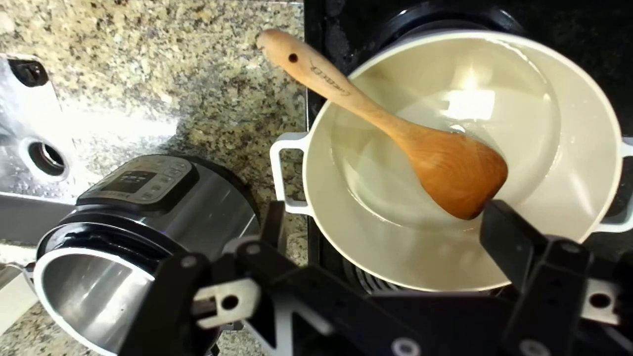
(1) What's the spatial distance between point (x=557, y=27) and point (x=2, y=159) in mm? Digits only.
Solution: 1091
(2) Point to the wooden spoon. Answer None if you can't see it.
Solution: (x=455, y=172)
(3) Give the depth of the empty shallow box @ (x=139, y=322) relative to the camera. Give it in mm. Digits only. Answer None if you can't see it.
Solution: None
